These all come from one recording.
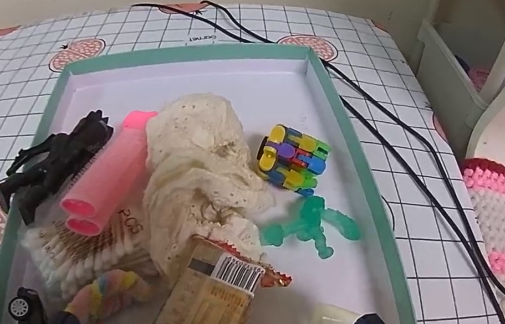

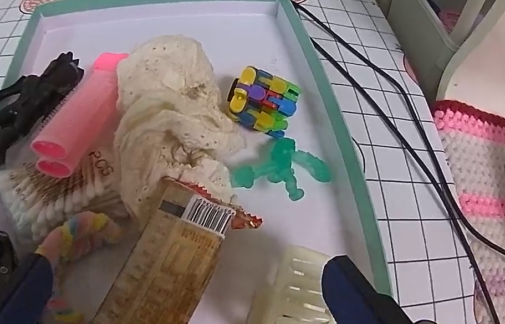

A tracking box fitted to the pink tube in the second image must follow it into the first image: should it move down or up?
down
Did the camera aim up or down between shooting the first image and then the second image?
down
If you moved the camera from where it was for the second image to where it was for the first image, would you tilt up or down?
up
